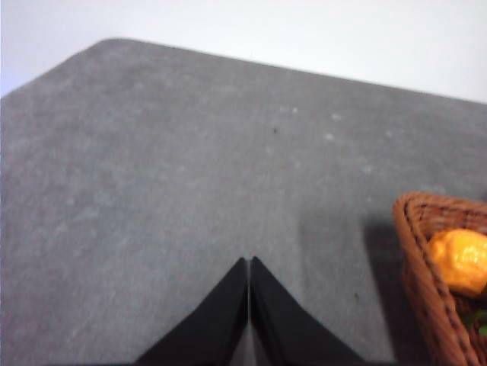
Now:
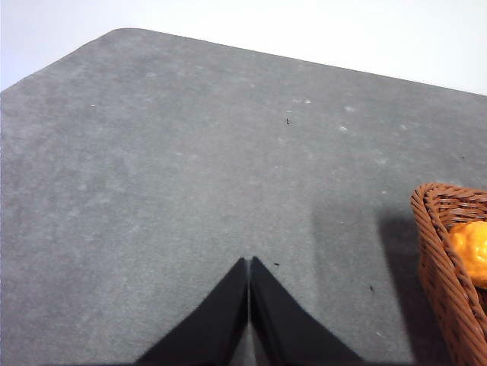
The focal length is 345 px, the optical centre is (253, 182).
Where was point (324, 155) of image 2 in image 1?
[311, 164]
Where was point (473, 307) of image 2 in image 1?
[450, 315]
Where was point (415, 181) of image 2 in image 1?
[399, 187]
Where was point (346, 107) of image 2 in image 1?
[333, 115]
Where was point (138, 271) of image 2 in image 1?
[126, 285]
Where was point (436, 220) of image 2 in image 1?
[416, 230]
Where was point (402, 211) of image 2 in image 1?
[387, 218]
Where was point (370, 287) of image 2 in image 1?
[355, 294]
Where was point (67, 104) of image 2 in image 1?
[55, 117]
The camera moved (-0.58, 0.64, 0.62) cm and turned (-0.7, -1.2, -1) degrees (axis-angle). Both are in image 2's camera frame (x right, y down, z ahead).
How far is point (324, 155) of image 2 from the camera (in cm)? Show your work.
Match in image 1: (311, 164)
Lens distortion: small
Corrected for the turn = (311, 164) rotated by (0.7, 1.2, 1) degrees = (319, 161)
Disparity in y = 161 - 155 = 6 px, too small to triangulate
Depth by eye ~ 42.0 cm
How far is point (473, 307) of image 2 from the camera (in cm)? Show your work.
Match in image 1: (450, 315)
Lens distortion: small
Corrected for the turn = (450, 315) rotated by (0.7, 1.2, 1) degrees = (456, 315)
Disparity in x = 456 - 473 = -17 px
Pixels from centre = 456 - 253 = 203 px
Depth = (focal length * move right - pixels from centre * move ahead) / disparity = (345 * (-0.58) - 203 * 0.62) / (-17) = (-200.1 - 125.86) / (-17) = -325.96 / (-17) = 19.2 cm
